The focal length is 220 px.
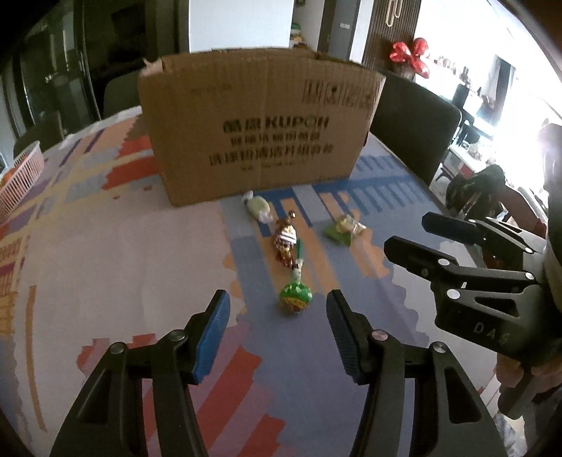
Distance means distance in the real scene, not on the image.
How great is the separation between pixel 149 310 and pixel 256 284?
0.099 metres

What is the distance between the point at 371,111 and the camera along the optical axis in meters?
0.189

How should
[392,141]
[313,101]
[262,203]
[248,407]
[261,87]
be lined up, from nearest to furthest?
[248,407], [261,87], [313,101], [262,203], [392,141]

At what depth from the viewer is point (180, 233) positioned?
0.206 meters

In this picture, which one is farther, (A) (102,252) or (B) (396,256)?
(A) (102,252)

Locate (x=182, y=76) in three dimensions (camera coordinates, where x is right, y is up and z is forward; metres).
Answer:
(-0.071, 0.120, 0.115)

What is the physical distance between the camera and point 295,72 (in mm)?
138

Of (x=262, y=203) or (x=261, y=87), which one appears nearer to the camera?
(x=261, y=87)

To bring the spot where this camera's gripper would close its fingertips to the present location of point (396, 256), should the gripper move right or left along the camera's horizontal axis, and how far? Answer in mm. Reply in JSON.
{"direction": "right", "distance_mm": 77}

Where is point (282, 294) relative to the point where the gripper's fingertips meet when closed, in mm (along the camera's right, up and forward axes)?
(3, -7, 31)

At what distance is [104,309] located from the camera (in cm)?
14.8

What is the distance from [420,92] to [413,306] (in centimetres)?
72.2

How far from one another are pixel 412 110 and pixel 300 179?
2.017 feet

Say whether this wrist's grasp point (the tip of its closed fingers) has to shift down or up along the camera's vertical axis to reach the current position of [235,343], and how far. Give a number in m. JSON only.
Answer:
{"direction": "down", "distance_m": 0.046}

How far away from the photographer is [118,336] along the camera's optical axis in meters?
0.137

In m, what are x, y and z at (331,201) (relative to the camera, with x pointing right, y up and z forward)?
(0.063, 0.044, 0.249)

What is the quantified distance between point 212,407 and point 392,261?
0.547 feet

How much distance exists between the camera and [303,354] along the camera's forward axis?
0.493ft

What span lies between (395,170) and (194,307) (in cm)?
34.8

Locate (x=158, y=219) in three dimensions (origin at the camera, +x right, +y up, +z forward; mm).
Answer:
(-134, 22, 214)

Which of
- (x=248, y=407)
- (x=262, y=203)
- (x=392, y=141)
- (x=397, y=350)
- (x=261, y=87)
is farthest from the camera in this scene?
(x=392, y=141)

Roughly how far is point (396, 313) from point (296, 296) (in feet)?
0.338

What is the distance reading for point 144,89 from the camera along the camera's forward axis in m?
0.110

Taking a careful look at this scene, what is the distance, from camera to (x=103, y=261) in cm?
17.6

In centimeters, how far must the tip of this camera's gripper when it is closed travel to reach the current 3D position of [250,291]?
5.4

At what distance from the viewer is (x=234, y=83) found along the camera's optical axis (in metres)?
0.134

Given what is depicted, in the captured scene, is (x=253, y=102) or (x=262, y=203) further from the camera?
(x=262, y=203)
